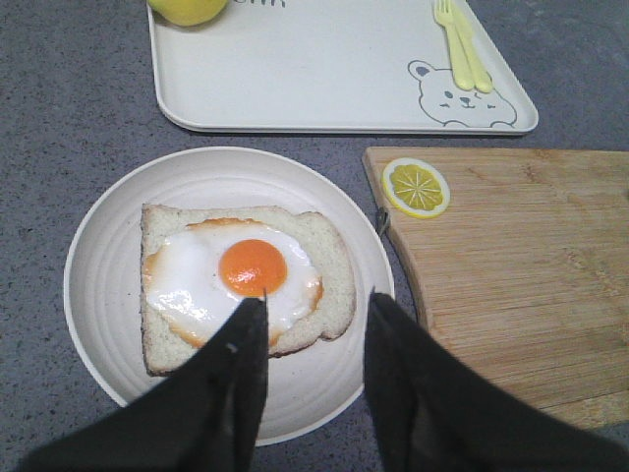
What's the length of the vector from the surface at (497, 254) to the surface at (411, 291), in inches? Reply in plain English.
About 3.2 in apart.
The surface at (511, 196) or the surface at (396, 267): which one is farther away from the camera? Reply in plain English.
The surface at (511, 196), I'd say.
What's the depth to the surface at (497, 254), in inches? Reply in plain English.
14.9 in or so.
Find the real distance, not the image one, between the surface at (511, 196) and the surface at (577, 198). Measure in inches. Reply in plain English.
Roughly 2.9 in in a straight line.
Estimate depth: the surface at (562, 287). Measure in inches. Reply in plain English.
About 14.8 in.
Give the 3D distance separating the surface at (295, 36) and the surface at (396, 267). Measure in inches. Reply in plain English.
Around 10.4 in, point to point.
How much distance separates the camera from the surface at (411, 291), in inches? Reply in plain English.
Depth: 13.7 in.
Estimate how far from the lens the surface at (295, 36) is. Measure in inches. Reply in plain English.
It's about 19.1 in away.
